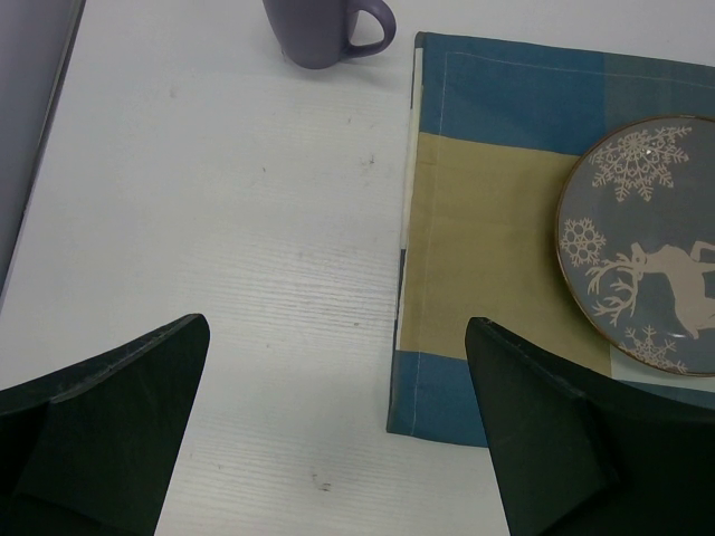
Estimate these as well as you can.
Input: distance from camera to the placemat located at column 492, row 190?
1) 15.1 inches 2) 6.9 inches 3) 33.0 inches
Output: 1
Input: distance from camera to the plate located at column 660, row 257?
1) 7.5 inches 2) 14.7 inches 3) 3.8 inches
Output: 2
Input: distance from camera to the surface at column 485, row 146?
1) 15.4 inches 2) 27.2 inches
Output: 1
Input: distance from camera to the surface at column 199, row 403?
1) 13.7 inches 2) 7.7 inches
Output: 1
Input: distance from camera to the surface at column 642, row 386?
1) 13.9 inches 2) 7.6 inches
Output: 1
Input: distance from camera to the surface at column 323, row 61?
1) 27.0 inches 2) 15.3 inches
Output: 2
